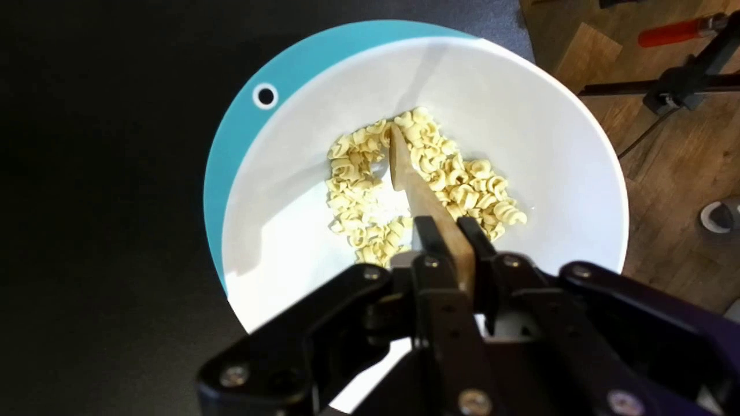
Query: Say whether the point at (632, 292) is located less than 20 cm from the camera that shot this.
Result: Yes
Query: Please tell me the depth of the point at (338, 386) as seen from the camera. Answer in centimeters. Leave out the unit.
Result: 10.9
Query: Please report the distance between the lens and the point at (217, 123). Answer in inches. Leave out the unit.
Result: 15.9
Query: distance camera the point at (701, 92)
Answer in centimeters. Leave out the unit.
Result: 36.5
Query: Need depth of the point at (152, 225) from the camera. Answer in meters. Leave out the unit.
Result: 0.422
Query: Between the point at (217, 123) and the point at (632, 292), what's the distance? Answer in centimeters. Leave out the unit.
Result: 37.7
